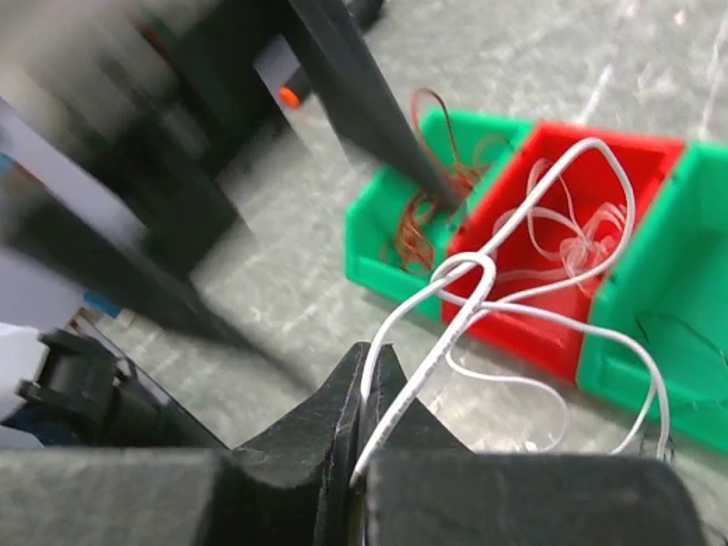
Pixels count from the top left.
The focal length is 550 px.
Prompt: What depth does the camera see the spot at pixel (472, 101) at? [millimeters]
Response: 649 millimetres, roughly.

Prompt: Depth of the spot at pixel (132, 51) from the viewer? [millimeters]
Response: Depth: 177 millimetres.

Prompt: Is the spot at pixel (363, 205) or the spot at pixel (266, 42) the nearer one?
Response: Going with the spot at pixel (266, 42).

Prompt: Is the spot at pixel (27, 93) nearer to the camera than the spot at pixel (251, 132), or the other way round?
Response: Should be the spot at pixel (27, 93).

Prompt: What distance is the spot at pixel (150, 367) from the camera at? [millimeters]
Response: Estimated at 636 millimetres.

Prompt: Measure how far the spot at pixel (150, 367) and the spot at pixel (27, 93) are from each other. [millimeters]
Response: approx 519 millimetres

